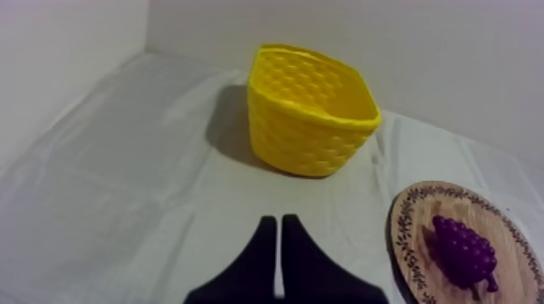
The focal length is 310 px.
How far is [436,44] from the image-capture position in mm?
597

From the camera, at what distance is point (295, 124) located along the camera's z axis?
0.390 meters

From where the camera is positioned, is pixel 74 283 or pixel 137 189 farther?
pixel 137 189

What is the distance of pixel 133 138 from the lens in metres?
0.440

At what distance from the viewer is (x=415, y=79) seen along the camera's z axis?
65.1 cm

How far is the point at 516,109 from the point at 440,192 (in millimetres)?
426

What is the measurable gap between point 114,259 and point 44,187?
0.514 ft

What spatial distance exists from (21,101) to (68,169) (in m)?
0.130

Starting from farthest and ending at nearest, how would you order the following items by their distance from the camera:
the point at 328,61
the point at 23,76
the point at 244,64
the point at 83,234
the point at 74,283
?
the point at 244,64 > the point at 328,61 > the point at 23,76 > the point at 83,234 > the point at 74,283

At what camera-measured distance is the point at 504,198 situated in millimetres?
528

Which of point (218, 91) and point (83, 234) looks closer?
point (83, 234)

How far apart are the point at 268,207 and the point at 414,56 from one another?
490 millimetres

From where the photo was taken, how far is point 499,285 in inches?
13.44

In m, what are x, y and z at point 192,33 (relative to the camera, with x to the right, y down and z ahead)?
(-0.181, -0.278, 0.663)

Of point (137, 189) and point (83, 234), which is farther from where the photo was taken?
point (137, 189)

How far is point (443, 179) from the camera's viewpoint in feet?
1.733

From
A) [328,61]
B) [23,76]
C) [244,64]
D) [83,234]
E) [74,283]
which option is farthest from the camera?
[244,64]

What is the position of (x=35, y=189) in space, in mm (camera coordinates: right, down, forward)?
(-309, 45, 321)

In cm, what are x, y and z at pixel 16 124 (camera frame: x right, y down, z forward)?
(-36.9, -4.5, 34.0)

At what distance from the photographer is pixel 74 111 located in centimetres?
46.6

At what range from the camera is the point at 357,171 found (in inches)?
19.31

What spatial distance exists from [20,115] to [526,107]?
1.086 metres

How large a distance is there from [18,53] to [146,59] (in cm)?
37.6
